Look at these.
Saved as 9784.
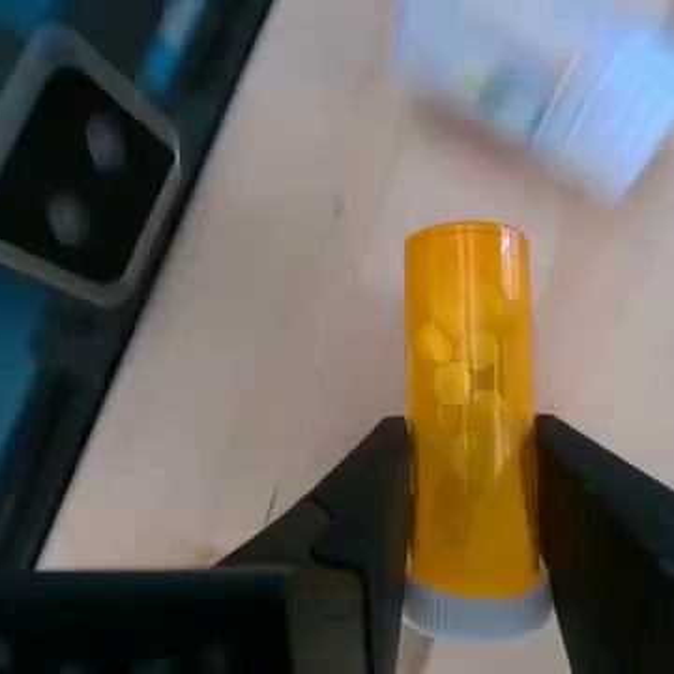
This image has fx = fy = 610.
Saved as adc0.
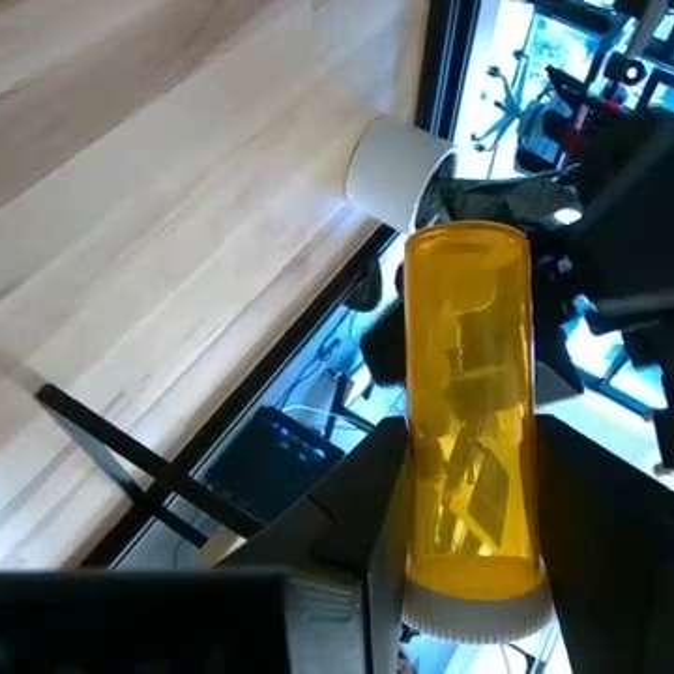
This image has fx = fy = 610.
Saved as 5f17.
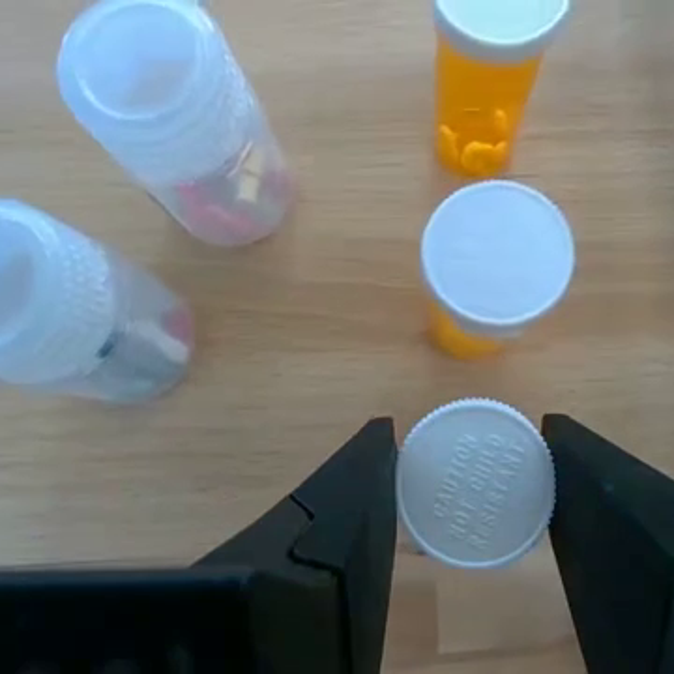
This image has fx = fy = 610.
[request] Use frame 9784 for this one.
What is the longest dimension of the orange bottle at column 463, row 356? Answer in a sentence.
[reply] A ruler laid along the orange bottle at column 463, row 356 would read about 6.5 cm.
